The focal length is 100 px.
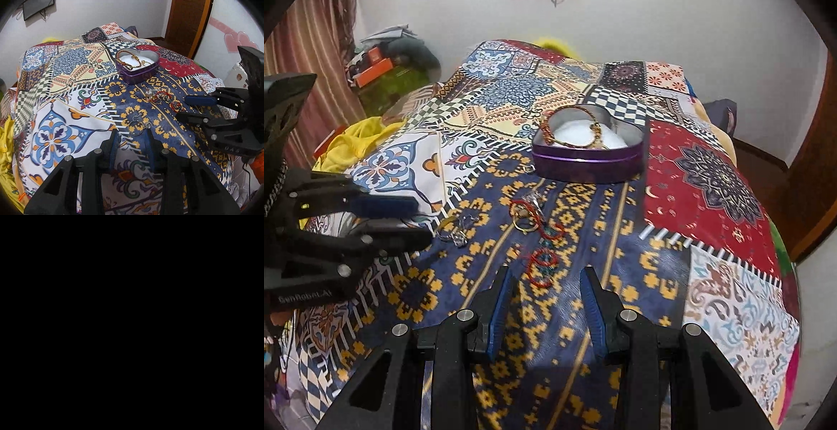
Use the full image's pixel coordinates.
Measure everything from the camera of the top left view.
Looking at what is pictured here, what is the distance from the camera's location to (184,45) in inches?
56.43

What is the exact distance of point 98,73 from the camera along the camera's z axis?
0.703ft

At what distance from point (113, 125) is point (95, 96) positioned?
71 mm

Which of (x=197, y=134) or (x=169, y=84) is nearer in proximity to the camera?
(x=197, y=134)

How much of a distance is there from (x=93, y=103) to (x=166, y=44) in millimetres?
2123

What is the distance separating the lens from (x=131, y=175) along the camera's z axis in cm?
8.6

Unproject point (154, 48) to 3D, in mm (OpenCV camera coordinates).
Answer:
(73, -192, 288)

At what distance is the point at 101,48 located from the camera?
26.1 cm

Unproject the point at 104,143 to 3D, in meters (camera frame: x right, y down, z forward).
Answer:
(-0.027, 0.036, 0.091)

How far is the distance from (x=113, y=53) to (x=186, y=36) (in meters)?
1.80

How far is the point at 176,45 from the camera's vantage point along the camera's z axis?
159.7 cm

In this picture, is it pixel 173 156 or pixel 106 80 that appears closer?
pixel 173 156

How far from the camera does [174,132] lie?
13.4 centimetres

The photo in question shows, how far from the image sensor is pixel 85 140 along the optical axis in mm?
107

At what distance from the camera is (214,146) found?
0.228 ft

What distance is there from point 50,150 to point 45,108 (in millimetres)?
81

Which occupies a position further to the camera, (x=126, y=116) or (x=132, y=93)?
(x=132, y=93)
